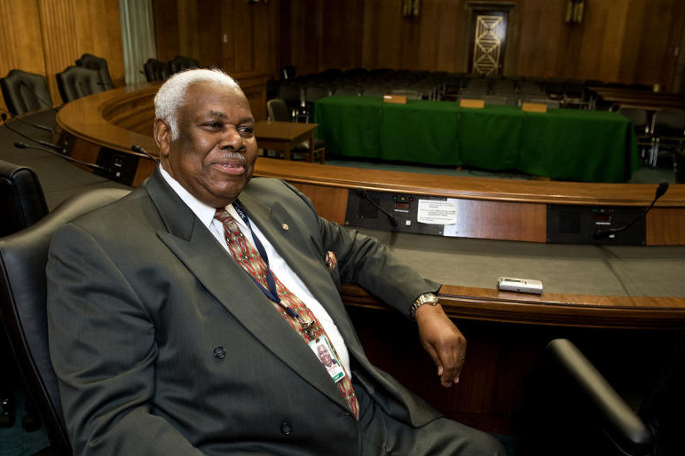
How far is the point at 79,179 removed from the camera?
237 centimetres

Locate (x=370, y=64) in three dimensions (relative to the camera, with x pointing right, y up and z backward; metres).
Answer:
(0.65, 3.80, -13.19)

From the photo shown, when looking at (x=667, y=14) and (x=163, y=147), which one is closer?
(x=163, y=147)

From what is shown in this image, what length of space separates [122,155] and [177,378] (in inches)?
64.7

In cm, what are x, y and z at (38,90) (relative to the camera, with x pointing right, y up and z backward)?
(-263, 118, -495)

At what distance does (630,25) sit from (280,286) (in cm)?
1274

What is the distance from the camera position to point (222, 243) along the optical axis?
3.78 feet

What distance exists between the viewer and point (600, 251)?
5.69 ft

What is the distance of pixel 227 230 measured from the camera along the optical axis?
118 centimetres

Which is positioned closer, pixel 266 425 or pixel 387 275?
pixel 266 425

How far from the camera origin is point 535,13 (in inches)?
489

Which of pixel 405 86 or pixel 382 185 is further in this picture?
pixel 405 86

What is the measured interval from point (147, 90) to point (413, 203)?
3942 millimetres

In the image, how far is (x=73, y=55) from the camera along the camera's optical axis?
7.08m

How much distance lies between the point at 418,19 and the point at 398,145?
771cm

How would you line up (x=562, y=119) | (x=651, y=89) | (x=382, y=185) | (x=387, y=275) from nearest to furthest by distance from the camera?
(x=387, y=275) → (x=382, y=185) → (x=562, y=119) → (x=651, y=89)

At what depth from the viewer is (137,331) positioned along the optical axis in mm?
921

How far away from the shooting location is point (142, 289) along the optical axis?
0.96 m

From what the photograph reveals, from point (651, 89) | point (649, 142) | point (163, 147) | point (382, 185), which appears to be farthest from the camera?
point (651, 89)

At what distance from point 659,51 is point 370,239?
1235 cm

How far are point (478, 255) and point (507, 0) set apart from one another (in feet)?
40.4

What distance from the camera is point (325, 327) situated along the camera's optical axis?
1.20 metres

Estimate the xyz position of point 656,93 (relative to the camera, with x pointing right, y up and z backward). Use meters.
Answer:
(4.27, 1.83, -7.62)
